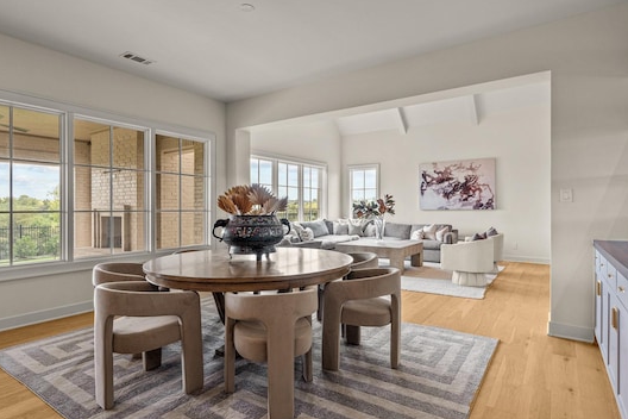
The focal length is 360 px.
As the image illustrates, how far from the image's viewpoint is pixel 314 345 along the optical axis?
8.88ft

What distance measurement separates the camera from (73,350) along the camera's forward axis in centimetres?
265

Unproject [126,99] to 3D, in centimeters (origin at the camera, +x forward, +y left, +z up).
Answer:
(408, 212, 125)

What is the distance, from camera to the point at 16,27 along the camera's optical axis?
119 inches

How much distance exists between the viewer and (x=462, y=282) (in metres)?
4.67

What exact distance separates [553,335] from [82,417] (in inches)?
130

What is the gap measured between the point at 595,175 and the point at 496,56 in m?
1.30

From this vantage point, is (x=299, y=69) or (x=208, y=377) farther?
(x=299, y=69)

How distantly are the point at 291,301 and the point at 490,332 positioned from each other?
209cm

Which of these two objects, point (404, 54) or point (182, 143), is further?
point (182, 143)

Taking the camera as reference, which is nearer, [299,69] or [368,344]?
[368,344]

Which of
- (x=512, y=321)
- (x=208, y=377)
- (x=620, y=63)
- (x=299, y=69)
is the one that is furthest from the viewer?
(x=299, y=69)

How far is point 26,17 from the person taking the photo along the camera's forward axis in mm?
2863

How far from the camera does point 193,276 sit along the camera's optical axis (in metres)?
1.85

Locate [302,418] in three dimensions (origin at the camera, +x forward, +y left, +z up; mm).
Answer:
(1766, 55, -1032)

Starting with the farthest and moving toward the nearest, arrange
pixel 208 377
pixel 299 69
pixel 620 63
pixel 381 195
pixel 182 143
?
pixel 381 195 → pixel 182 143 → pixel 299 69 → pixel 620 63 → pixel 208 377

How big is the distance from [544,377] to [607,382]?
0.35 m

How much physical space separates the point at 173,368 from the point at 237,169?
129 inches

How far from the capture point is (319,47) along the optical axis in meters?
3.41

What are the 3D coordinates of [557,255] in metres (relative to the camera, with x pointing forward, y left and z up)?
(2.91, -2.01, -0.38)

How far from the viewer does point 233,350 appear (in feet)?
6.49

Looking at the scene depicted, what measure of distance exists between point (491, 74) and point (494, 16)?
51 cm

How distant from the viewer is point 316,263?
2260 mm
